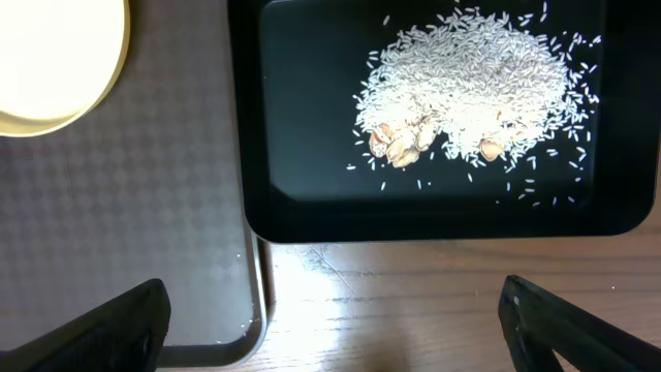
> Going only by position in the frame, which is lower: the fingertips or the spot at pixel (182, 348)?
The spot at pixel (182, 348).
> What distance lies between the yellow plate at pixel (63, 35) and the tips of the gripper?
Approx. 30.7cm.
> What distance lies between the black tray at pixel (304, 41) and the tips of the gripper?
Approx. 21.3cm.
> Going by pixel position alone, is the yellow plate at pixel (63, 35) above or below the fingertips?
Above.
